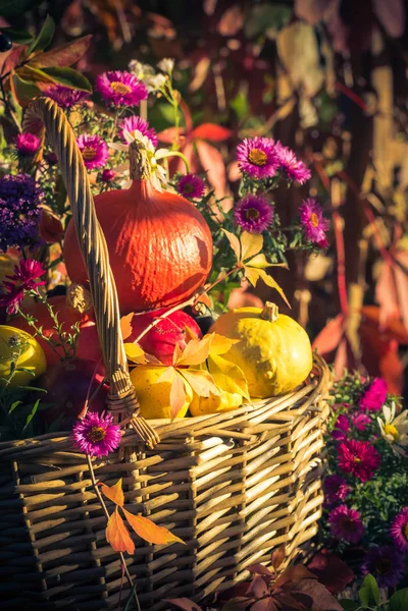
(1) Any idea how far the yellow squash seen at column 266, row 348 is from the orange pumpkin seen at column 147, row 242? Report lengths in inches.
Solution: I get 5.5 inches.
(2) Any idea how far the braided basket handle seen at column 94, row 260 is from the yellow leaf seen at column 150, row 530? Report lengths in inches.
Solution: I get 8.6 inches.
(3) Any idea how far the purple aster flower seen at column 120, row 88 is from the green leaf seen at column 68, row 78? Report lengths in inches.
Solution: I get 2.0 inches.
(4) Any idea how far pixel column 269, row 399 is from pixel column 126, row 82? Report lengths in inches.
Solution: I get 13.6 inches.
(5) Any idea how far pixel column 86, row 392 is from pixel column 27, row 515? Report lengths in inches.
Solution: I get 4.4 inches.
